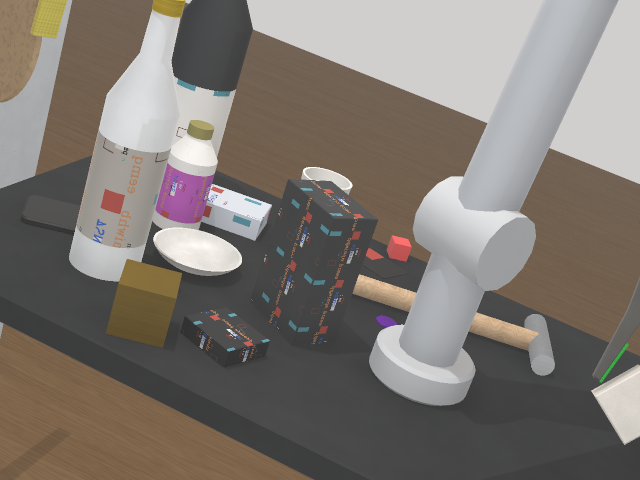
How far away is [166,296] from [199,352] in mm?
73

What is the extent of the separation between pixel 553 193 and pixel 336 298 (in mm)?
3914

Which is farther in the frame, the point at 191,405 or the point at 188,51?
the point at 188,51

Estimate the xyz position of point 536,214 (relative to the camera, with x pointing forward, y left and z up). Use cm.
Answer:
(452.4, -91.4, 10.8)

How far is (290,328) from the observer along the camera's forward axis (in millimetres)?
1121

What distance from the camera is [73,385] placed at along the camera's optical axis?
2386 millimetres

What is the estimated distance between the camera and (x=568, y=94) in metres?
1.003

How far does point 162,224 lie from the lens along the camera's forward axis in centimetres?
128.4

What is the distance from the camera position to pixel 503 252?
1.040 meters

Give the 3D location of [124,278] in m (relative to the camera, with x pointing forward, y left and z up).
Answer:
(1.022, 0.186, -0.037)

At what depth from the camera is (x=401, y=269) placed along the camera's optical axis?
4.566ft

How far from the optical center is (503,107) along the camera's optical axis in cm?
101.6

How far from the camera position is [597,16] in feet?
3.192

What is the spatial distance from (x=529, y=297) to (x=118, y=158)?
2.760 meters

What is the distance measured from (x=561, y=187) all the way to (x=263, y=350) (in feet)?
13.542

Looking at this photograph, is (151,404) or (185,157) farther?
(151,404)

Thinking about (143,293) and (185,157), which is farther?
(185,157)
